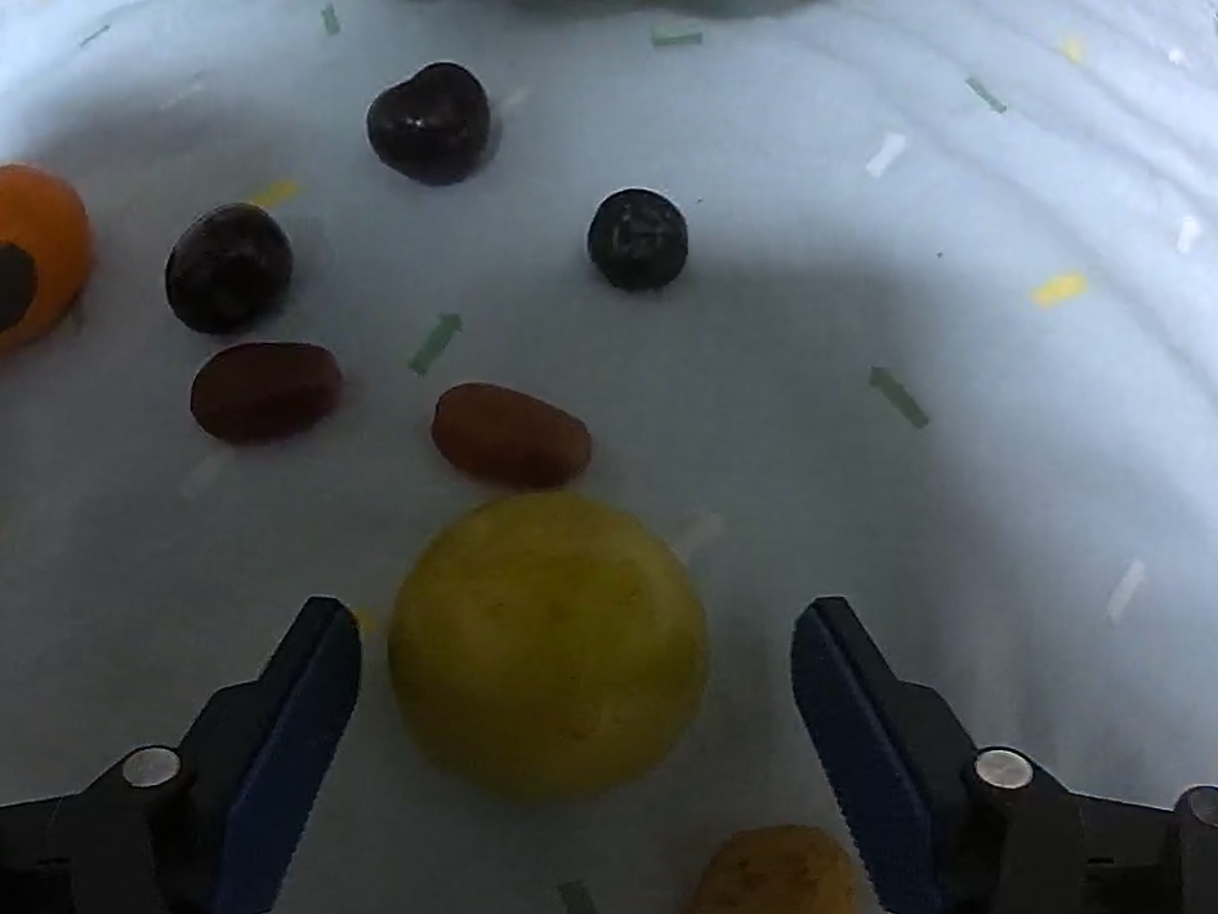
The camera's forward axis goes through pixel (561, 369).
Query: camera frame is x right, y down, z forward. where is the mandarin, in meters?
Result: (-0.126, -0.042, 0.154)
